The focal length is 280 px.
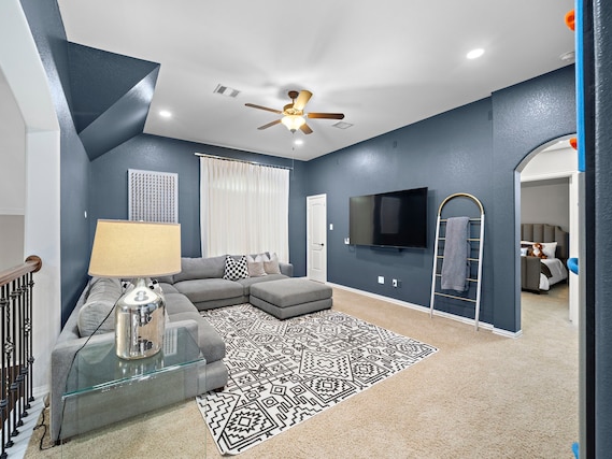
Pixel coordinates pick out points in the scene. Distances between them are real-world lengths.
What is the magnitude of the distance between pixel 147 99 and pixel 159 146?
68.5 inches

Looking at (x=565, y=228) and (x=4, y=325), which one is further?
(x=565, y=228)

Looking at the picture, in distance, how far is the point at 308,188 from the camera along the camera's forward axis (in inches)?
266

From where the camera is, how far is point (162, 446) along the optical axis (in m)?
1.35

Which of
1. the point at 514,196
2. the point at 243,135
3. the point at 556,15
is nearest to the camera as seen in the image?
the point at 556,15

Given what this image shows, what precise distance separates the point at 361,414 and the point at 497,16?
315 centimetres

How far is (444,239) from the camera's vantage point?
4.03 m

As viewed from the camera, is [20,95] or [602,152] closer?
[602,152]

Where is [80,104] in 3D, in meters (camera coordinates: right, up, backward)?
(-2.17, 1.20, -2.61)

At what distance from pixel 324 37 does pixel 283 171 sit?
389cm

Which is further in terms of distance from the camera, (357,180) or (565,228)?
(565,228)

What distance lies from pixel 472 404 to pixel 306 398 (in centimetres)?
120

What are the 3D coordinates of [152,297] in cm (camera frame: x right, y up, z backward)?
(-87, -38, -154)

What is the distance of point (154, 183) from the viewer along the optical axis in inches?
189

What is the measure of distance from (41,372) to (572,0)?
473 centimetres

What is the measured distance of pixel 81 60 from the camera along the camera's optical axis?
248cm

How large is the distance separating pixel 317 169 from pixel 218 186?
231 centimetres

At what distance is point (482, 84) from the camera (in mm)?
3232

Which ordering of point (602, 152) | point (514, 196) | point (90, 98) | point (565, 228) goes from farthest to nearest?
point (565, 228) > point (514, 196) > point (90, 98) > point (602, 152)

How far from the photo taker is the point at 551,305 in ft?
14.9

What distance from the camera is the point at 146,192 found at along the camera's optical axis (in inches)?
187

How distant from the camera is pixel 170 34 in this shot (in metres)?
2.34

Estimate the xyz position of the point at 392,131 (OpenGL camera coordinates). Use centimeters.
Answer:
(145, 167, -477)
